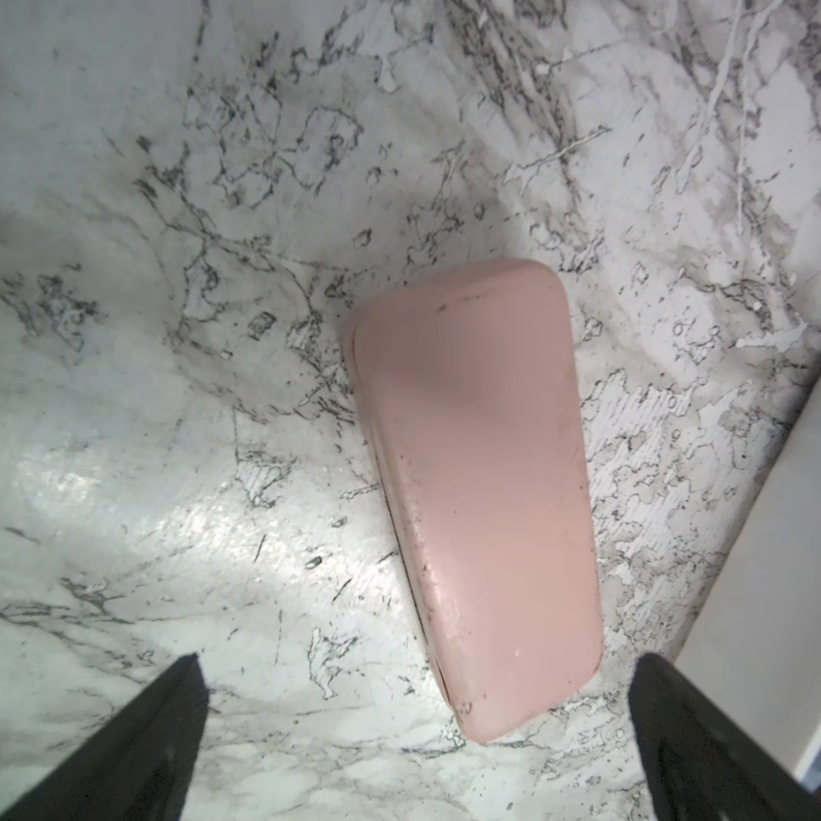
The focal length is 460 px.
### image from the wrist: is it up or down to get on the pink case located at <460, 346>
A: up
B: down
A

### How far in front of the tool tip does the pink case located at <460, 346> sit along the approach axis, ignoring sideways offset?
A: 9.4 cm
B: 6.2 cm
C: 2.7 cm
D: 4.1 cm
B

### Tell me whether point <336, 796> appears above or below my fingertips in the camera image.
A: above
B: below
B

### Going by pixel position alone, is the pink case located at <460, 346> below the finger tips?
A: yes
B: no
B

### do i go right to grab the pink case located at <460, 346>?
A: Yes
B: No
A

